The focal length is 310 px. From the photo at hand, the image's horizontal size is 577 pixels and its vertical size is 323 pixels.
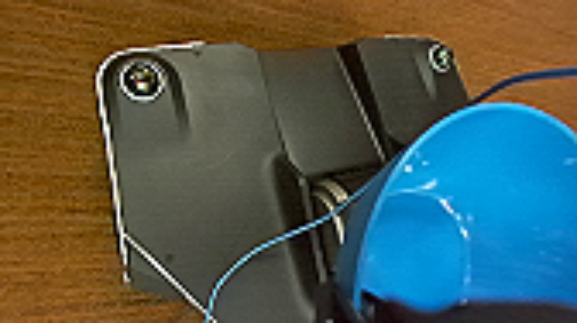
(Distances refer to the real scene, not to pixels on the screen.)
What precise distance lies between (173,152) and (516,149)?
0.37 meters

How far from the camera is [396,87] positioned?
0.57 meters

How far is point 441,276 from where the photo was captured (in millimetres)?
189

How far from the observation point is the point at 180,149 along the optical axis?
1.382 ft

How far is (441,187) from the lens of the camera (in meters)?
0.19

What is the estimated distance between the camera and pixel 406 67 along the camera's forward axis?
58.7 centimetres

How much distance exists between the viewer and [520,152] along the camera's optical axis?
164mm

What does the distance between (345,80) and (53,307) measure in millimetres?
581

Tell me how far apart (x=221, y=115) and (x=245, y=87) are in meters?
0.06

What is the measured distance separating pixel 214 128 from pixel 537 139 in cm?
36.8

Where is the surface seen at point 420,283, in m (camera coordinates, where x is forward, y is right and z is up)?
(0.187, 0.080, -0.073)

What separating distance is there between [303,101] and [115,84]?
287 mm

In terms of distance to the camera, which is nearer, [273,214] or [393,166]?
[393,166]

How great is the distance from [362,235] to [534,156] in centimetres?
10.9

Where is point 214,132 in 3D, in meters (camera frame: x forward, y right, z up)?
(0.441, -0.104, 0.042)

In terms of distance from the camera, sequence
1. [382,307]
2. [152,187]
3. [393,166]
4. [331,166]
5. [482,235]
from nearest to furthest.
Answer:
1. [382,307]
2. [393,166]
3. [482,235]
4. [152,187]
5. [331,166]

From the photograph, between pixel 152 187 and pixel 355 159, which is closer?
pixel 152 187

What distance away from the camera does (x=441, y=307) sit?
18.4 cm

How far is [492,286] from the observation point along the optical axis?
18.4 centimetres

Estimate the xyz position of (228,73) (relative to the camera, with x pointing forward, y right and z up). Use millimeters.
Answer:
(471, -91, 133)

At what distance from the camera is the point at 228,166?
1.418ft

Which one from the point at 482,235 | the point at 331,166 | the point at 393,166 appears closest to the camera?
the point at 393,166
